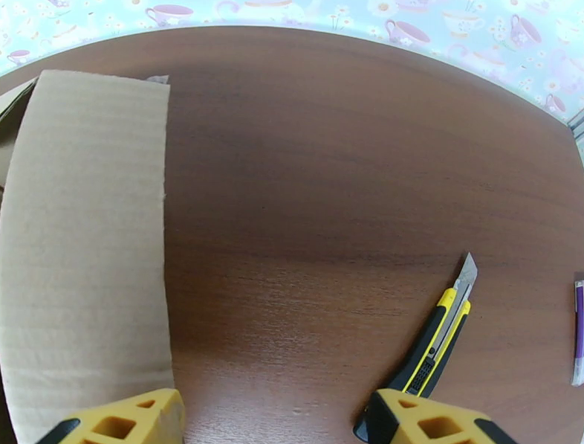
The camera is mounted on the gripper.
Find the distance between pixel (480, 147) and the camera. A rough figure will do. Reply in plain English.

It's about 29cm away.

I need to know which of pixel (453, 286) and pixel (382, 27) is farther from the camera. Reply in plain English.

Pixel (382, 27) sits farther back.

Pixel (467, 84): how much farther than pixel (235, 229)? A rough figure will do. Reply in plain English.

I'd say 8cm.

i need the depth for pixel (54, 51)
A rough figure will do. Reply in plain English.

Pixel (54, 51) sits about 33cm away.

